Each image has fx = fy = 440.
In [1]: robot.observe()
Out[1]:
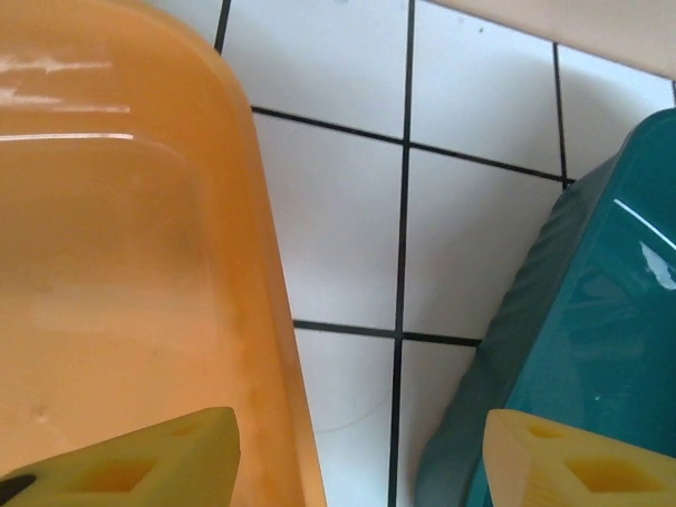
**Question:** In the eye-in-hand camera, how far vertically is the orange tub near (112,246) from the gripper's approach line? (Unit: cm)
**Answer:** 0.3 centimetres up.

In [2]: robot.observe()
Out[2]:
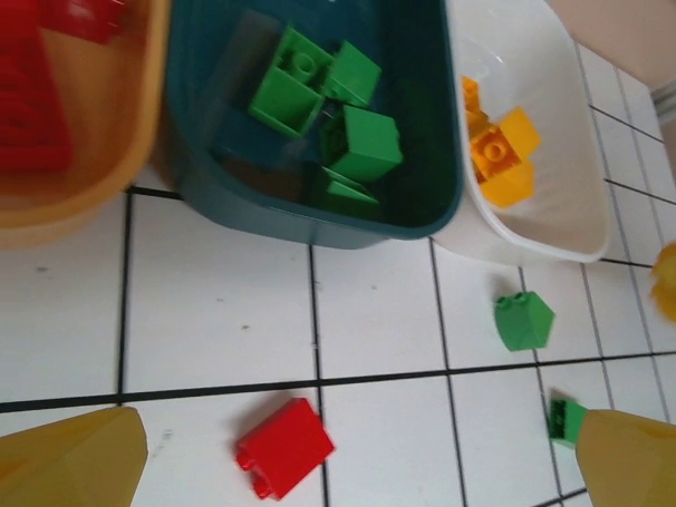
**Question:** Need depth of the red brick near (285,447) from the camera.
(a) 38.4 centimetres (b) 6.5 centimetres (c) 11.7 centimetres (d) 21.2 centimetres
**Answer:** d

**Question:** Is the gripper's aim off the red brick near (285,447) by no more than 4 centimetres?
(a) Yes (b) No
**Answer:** b

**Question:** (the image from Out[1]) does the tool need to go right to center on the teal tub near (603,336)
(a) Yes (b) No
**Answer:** a

